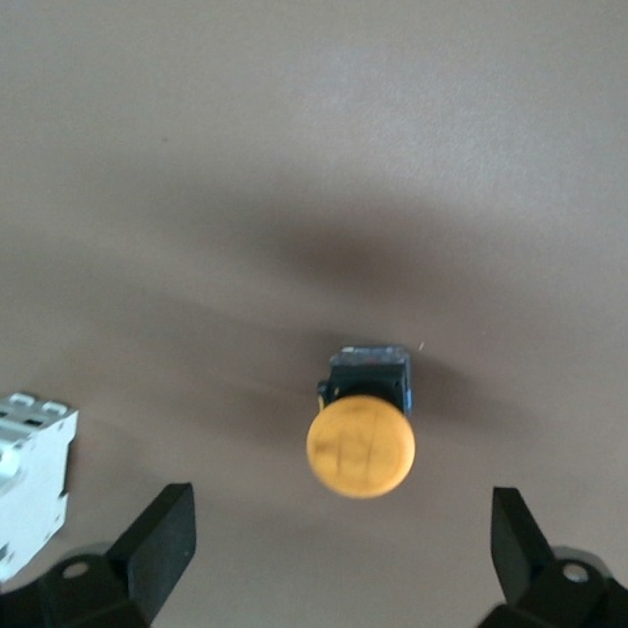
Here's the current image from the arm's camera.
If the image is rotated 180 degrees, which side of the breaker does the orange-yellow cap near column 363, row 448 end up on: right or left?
left
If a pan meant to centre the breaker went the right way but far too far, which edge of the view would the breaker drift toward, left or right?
right
